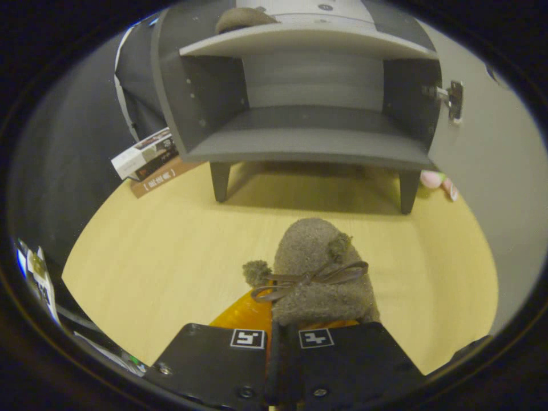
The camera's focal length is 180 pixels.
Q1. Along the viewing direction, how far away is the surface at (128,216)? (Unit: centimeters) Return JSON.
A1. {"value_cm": 34.6}

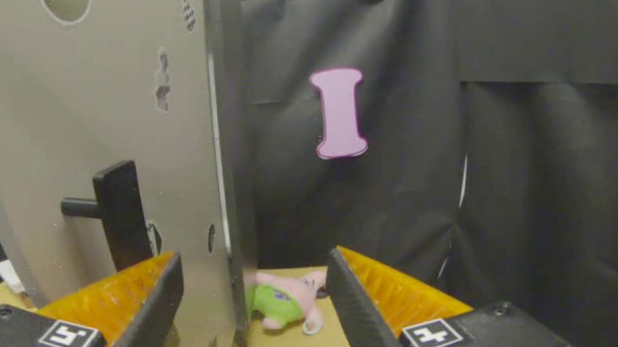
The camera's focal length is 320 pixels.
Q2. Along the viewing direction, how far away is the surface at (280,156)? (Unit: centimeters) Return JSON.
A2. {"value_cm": 101.0}

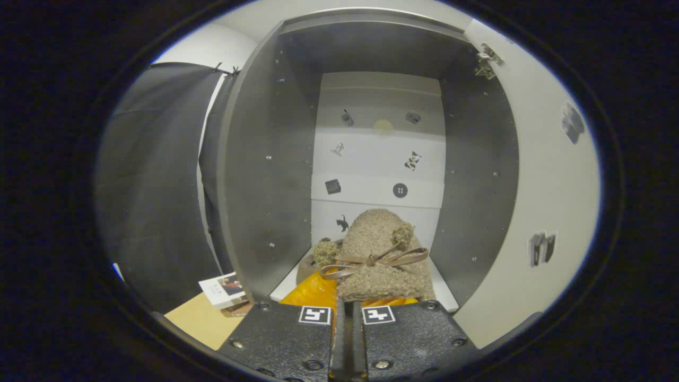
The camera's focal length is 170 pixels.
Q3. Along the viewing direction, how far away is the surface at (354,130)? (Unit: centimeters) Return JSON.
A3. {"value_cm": 41.0}

